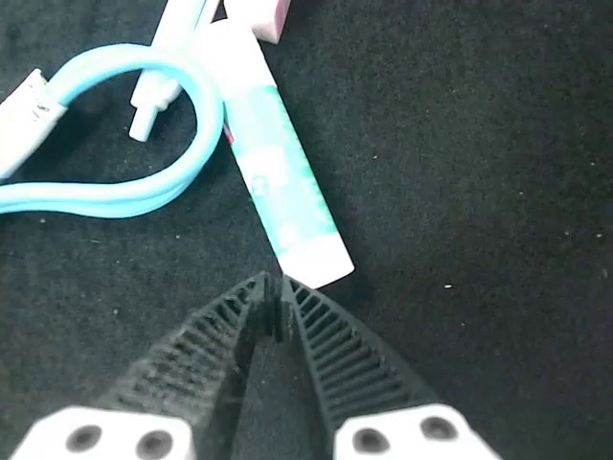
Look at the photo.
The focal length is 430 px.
<question>In three-dimensional space, how far apart are the spot at pixel column 146, row 290 and the pale blue strap at pixel column 124, row 196 (centimeters)? Just the number.</question>
<answer>3.3</answer>
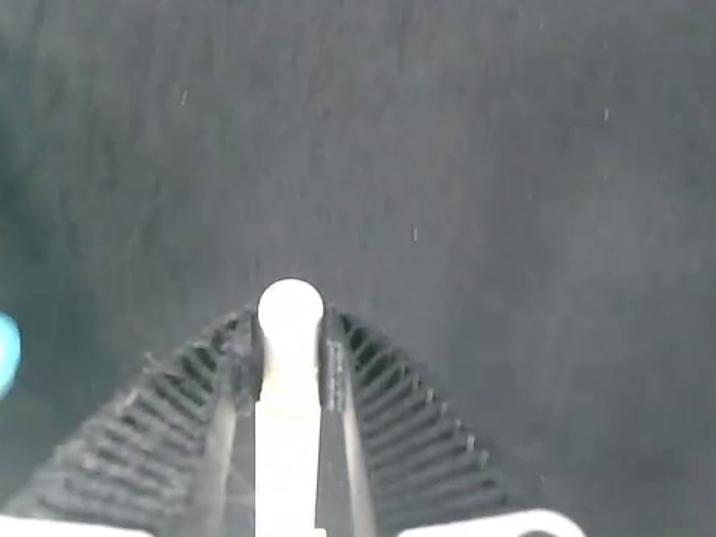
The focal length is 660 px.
<question>In three-dimensional space, how far apart are the spot at pixel column 190, row 445 and the thin white stick at pixel column 288, row 377 (centimeters)? Just the number.</question>
<answer>3.8</answer>
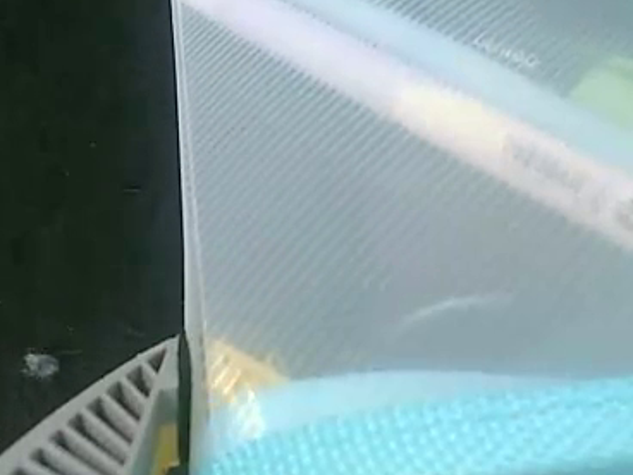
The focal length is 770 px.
<question>In three-dimensional space, how far apart are the pale blue pen at pixel column 425, row 47 and the white pen at pixel column 513, row 169 (centimeters)? Just the number.</question>
<answer>4.6</answer>
